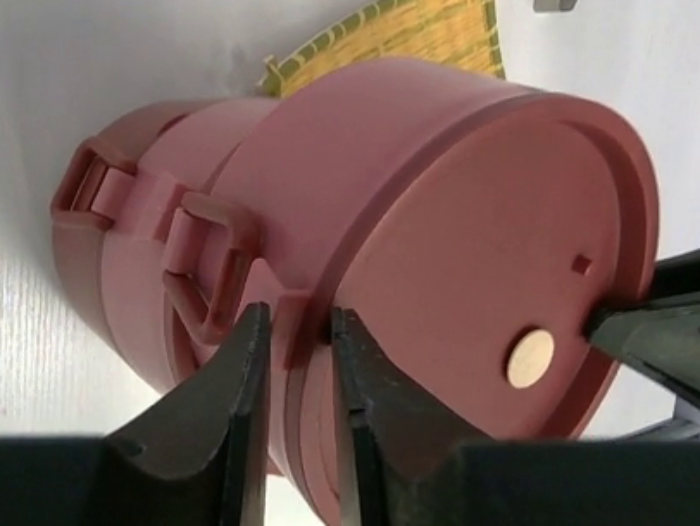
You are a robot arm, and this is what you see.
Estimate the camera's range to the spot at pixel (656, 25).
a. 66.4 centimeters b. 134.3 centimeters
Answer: a.
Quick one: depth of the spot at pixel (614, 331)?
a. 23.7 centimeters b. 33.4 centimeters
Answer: a.
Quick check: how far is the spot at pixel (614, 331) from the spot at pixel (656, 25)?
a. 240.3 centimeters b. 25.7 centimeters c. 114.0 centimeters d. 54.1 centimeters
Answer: d.
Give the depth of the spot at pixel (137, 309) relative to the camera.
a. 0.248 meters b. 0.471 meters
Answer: a.
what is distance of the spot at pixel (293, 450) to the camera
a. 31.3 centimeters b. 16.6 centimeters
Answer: b.
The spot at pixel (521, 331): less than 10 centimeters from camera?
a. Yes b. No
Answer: b.
